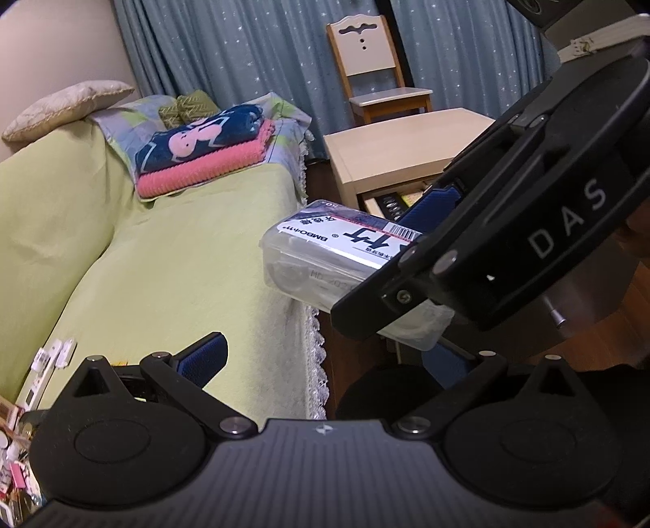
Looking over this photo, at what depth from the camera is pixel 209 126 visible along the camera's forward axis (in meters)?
0.895

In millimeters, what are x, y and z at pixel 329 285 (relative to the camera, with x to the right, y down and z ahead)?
(1, 8, 122)

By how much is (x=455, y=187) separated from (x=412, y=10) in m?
2.004

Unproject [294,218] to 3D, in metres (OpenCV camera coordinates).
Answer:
(-0.015, -0.021, 0.136)

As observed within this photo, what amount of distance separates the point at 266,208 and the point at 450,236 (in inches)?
23.37

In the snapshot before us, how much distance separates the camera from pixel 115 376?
7.3cm

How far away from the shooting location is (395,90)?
1.525 m

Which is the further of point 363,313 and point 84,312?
point 84,312

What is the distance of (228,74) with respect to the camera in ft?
4.883

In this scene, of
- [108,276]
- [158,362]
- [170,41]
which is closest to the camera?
[158,362]

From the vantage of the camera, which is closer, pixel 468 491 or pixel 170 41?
pixel 468 491

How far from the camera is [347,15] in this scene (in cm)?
136.8

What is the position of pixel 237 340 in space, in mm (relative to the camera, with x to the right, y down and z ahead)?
(-111, 92, 356)

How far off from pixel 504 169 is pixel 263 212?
584mm

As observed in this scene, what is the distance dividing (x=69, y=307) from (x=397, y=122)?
929 millimetres

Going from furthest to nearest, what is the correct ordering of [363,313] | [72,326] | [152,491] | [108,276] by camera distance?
[108,276] → [72,326] → [363,313] → [152,491]

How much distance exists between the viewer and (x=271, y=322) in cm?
42.7

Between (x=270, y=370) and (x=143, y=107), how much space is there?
1.362m

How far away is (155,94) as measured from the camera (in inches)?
57.50

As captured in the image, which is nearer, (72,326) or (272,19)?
(72,326)

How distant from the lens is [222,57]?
1.422 meters

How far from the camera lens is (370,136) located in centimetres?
63.0

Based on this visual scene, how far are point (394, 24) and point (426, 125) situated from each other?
140.9 centimetres
